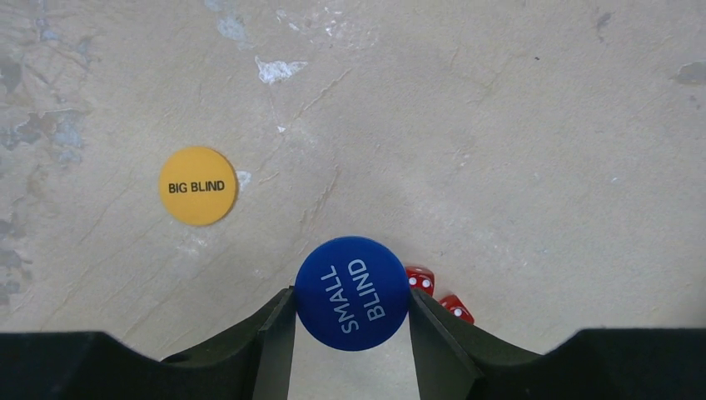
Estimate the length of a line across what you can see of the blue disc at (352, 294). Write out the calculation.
Physical size ≈ 4.7 cm
Opposite edges: (352, 237), (352, 350)
Size in the image = 350 − 237 = 113 px
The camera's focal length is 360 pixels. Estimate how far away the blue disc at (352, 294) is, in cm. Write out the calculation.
Distance = focal length × physical size ÷ size in the image = 360 × 4.7 ÷ 113 = 15.0 cm
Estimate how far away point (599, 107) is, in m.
0.210
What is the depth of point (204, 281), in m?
0.224
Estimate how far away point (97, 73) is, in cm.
21.8
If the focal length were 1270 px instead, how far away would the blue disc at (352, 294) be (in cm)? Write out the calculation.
Distance = focal length × physical size ÷ size in the image = 1270 × 4.7 ÷ 113 = 52.8 cm
